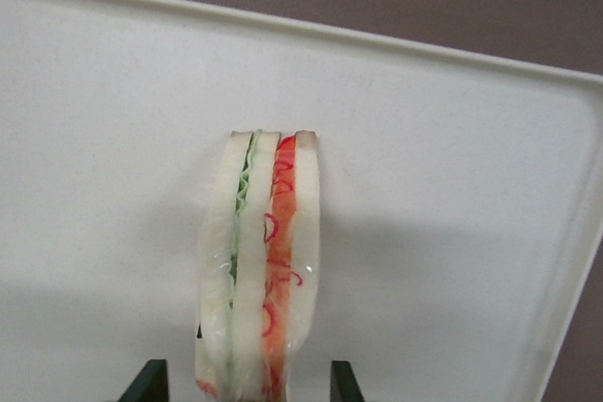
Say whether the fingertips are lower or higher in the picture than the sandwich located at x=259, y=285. Lower.
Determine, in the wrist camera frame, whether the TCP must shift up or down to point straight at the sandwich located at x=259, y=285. Up.
